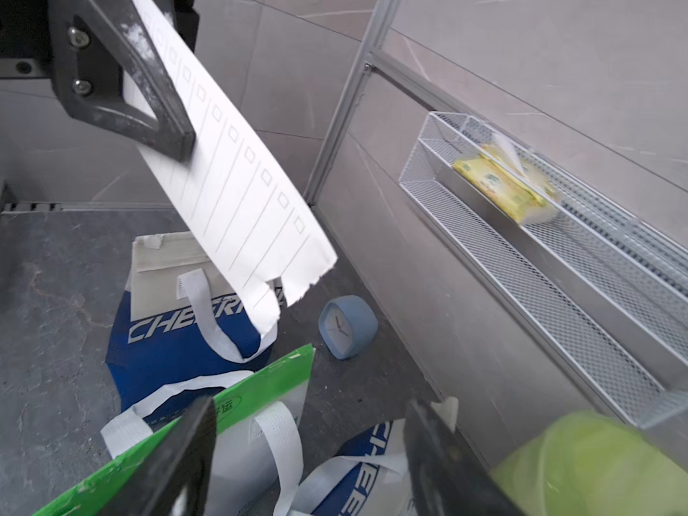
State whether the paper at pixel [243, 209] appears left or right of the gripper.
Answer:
Left
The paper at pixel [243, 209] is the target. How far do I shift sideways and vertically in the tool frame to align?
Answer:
Left 1.1 inches, up 1.6 inches
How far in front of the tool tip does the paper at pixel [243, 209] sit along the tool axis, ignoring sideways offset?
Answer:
~1.8 inches
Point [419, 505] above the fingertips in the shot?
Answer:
No
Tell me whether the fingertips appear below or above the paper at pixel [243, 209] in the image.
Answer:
Below
